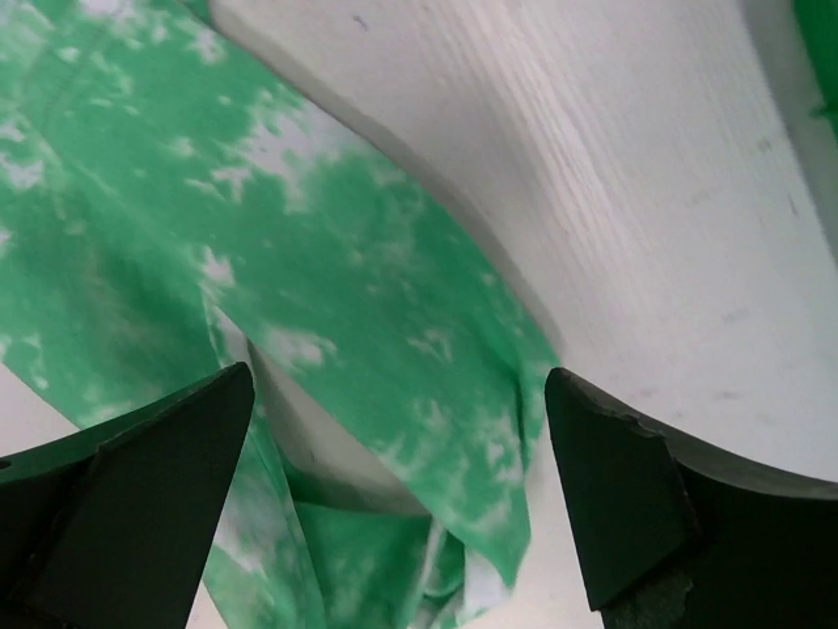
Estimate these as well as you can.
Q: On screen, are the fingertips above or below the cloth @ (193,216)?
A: Below
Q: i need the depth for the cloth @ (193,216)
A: 20.7 cm
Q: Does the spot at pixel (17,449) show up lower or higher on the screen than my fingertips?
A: Lower
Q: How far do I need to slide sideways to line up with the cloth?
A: Left 8.6 cm
